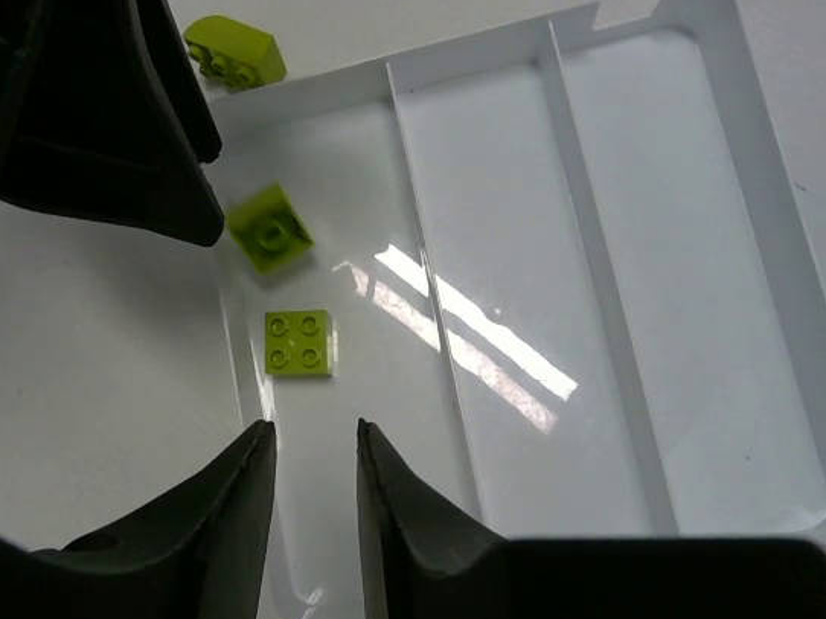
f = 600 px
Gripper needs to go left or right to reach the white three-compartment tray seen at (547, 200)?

Right

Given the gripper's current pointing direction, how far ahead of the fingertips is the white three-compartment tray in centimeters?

18.1 centimetres

